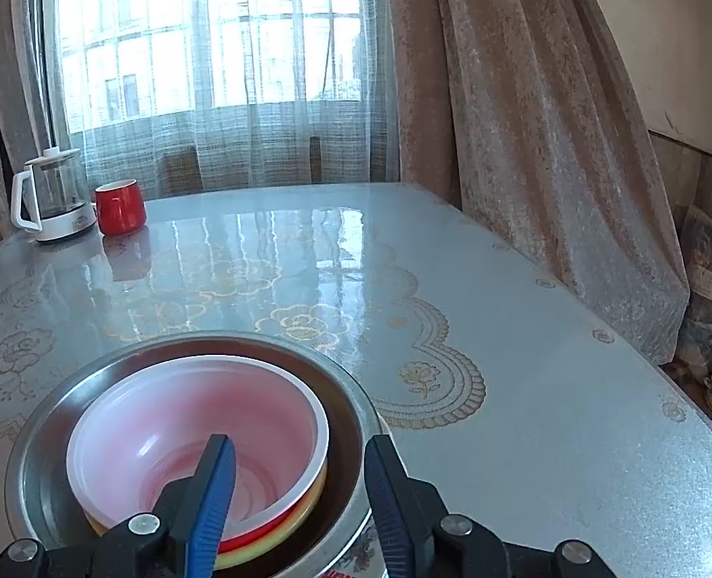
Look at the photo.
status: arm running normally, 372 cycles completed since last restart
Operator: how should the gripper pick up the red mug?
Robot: by its handle or sides, keeping it upright
Operator: What distance is the translucent white bowl @ 186,424 from the camera at, in mm?
Robot: 201 mm.
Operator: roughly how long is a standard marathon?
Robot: a marathon is about 42.2 kilometres long.
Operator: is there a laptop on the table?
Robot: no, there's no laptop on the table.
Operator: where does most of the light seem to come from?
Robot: daylight through the window
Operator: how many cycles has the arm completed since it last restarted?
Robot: 372 cycles
